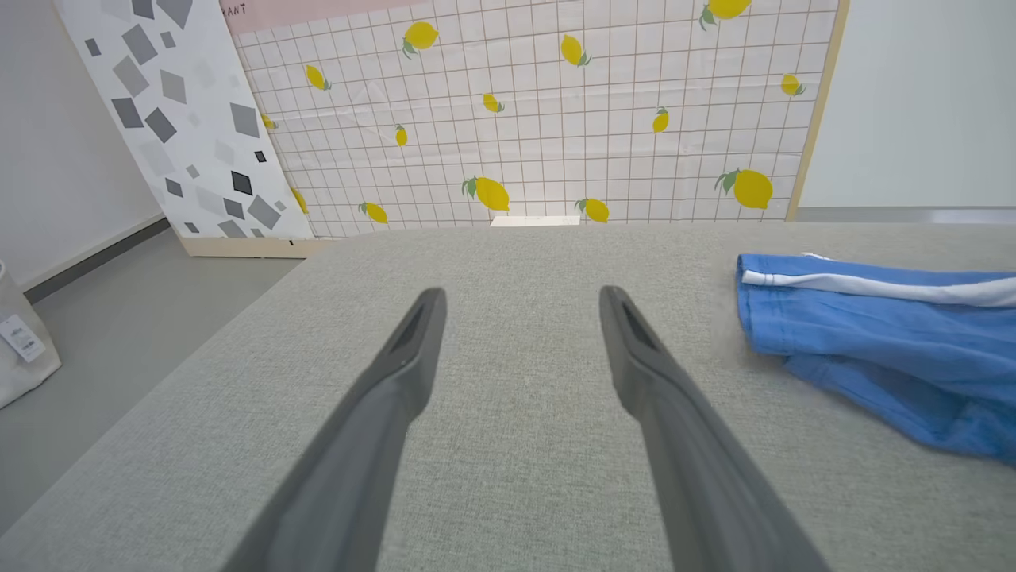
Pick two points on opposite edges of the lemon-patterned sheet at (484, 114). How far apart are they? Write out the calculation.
Physical size ~ 127.2 cm
Edge pixels: (264, 123), (815, 102)
Size in pixels = sqrt((815 - 264)**2 + (123 - 102)**2) = 551 px
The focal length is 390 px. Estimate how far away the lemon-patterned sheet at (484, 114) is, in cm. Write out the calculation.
Depth = focal length * physical size / size in pixels = 390 * 127.2 / 551 = 90.0 cm
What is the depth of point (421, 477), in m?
0.20
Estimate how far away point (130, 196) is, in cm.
154.8
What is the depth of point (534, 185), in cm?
94.5
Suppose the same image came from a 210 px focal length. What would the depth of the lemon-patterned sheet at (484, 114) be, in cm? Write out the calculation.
Depth = focal length * physical size / size in pixels = 210 * 127.2 / 551 = 48.5 cm
